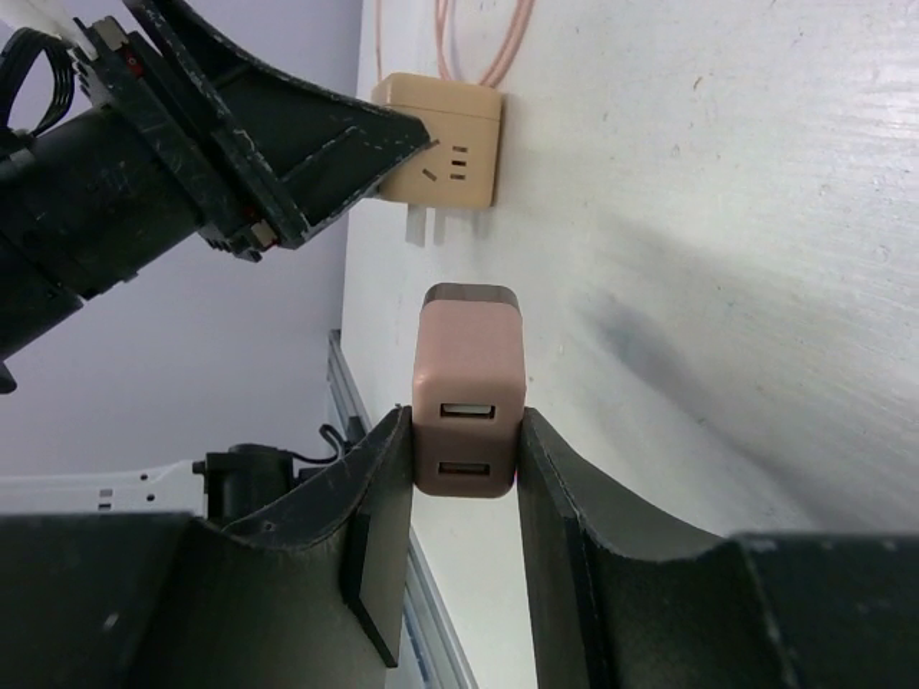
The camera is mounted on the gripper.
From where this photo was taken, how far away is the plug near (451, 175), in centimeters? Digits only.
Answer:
27
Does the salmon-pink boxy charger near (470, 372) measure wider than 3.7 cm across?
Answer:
no
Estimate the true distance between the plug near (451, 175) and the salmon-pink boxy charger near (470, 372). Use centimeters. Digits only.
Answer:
17
